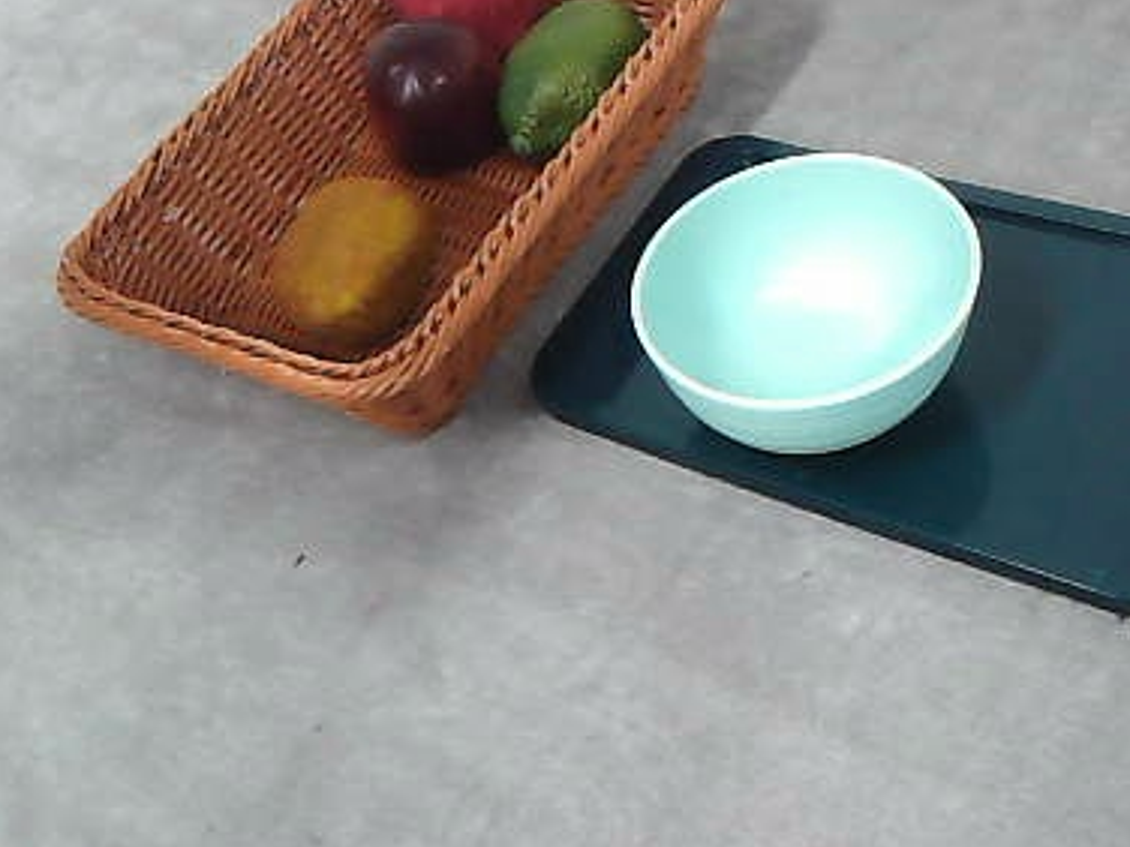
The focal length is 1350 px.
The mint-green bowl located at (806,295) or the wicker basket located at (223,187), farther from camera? wicker basket
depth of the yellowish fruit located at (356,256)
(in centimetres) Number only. 53.0
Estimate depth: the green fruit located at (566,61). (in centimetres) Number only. 56.1
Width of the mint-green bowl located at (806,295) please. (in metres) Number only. 0.118
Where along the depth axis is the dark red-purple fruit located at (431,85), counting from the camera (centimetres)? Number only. 57.6
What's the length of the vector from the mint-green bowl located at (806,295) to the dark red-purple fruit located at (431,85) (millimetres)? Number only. 193
